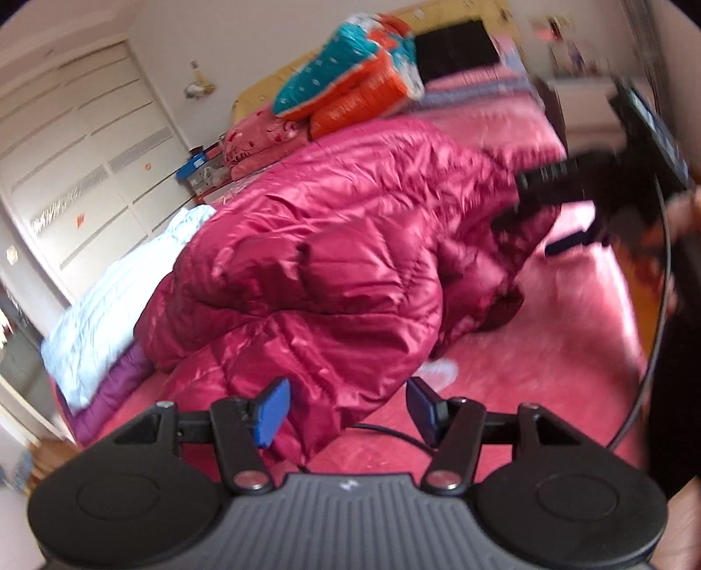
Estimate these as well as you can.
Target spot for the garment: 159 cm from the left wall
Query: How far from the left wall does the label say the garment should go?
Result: The label says it should go 159 cm from the left wall.
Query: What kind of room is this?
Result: A bedroom
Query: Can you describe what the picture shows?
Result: A shiny magenta quilted garment is spread across a pink-covered bed, with pillows behind it, a pale-blue padded item to the left, and black grippers in the foreground and at the right.
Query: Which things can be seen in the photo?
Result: A shiny magenta quilted garment, a pale-blue quilted item, a purple item, colourful pillows, a bed with a pink cover, white cabinet doors and black grippers are in view.
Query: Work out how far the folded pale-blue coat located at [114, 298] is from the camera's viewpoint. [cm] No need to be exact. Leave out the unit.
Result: 37
